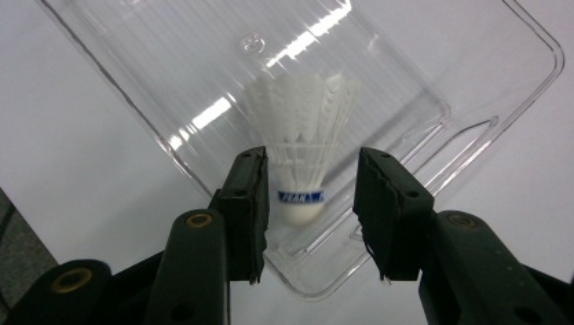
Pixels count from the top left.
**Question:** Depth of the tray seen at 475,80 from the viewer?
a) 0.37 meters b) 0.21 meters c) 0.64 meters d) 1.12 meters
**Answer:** b) 0.21 meters

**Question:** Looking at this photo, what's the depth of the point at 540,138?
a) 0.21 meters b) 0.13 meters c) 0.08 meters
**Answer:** a) 0.21 meters

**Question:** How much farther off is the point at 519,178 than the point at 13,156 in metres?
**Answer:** 0.03 meters

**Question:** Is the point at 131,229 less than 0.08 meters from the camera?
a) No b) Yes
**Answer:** a) No

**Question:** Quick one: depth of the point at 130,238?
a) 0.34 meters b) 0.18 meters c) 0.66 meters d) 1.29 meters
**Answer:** b) 0.18 meters

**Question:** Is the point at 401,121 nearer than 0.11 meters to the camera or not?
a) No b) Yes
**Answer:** a) No

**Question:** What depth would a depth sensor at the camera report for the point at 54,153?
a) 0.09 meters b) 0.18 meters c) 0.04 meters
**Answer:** b) 0.18 meters

